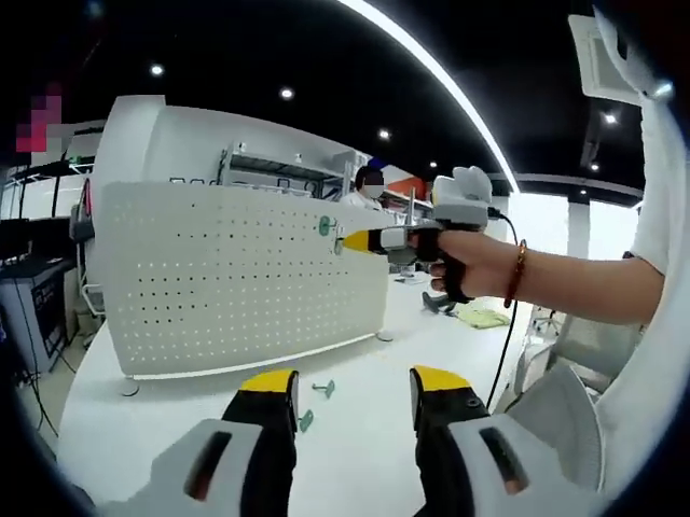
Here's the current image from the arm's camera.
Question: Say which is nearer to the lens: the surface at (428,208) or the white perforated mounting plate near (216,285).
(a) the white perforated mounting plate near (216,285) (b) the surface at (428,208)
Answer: (a)

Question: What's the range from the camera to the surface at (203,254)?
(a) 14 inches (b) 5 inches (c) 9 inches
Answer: (a)

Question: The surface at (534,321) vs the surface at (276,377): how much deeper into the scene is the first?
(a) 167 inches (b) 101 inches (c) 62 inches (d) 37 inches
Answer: (b)

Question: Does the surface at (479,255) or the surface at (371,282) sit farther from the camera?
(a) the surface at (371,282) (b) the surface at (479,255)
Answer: (a)

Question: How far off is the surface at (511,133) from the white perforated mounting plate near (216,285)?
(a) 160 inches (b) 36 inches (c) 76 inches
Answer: (a)

